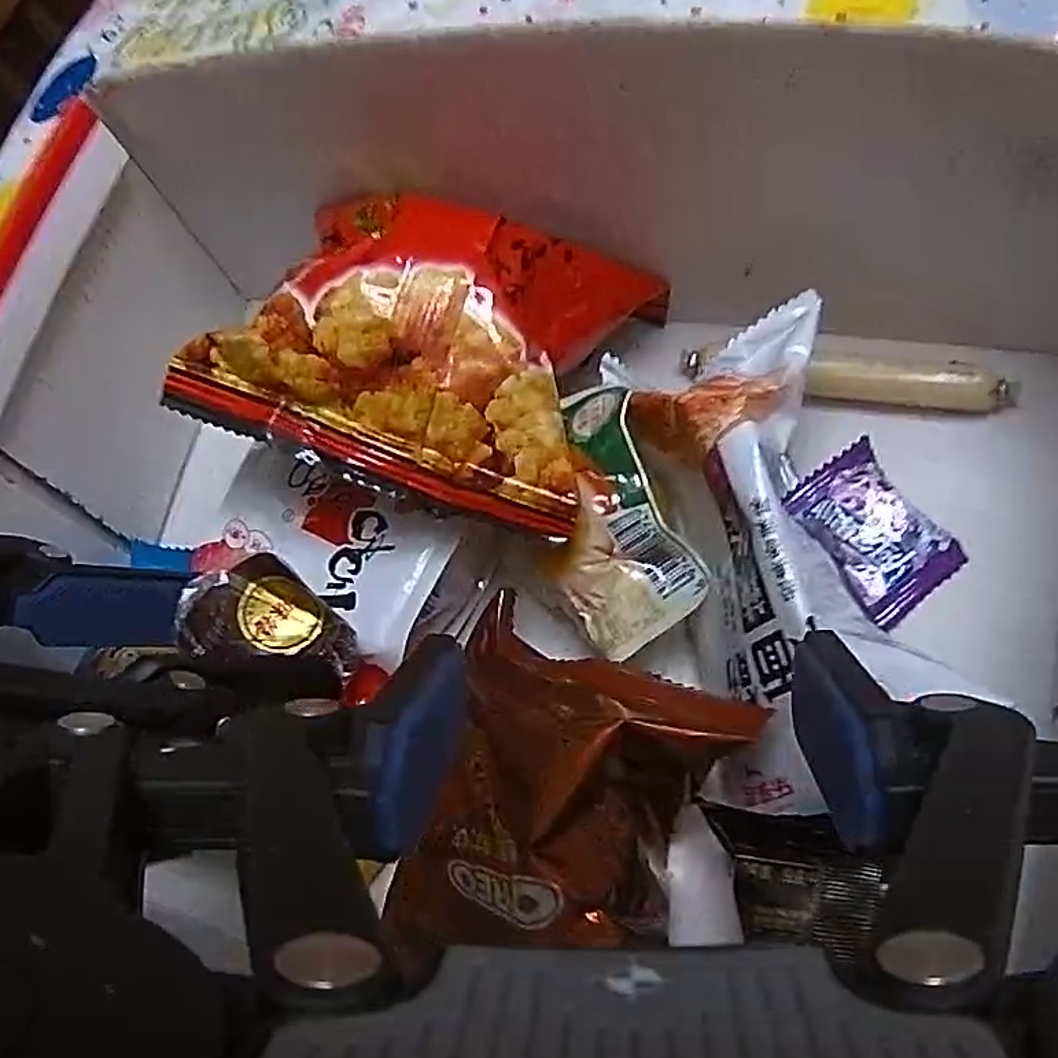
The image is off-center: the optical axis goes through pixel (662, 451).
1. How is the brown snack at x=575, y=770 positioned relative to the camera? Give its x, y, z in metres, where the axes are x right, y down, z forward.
[-0.010, 0.069, 0.191]
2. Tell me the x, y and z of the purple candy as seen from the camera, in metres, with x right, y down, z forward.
[0.064, 0.033, 0.246]
